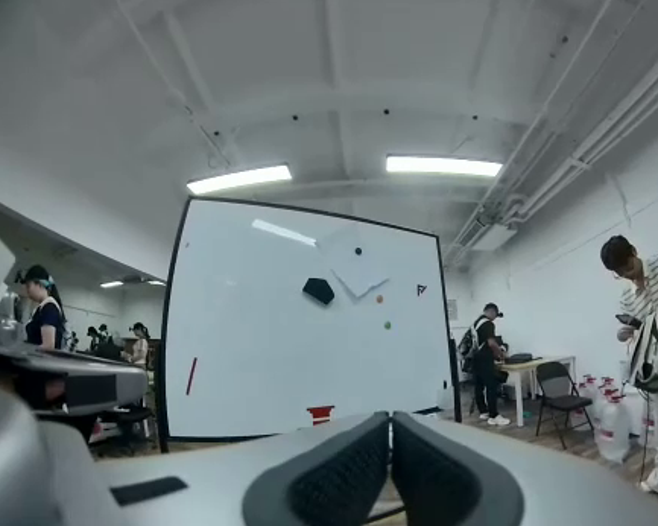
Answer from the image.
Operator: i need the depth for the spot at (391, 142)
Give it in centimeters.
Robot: 298.2
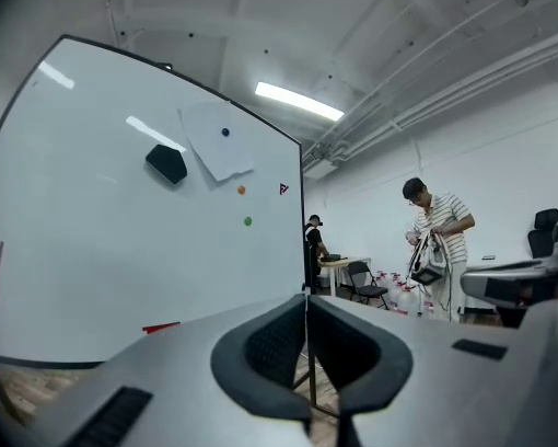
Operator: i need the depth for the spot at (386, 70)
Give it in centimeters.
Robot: 172.5
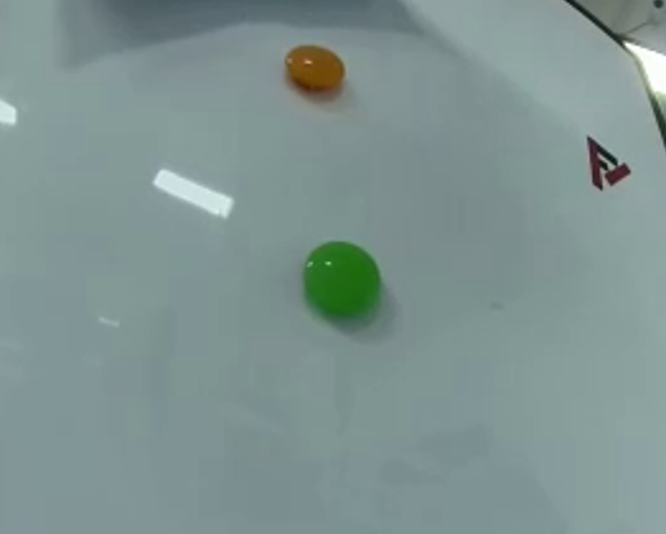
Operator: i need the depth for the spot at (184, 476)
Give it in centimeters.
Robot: 12.1
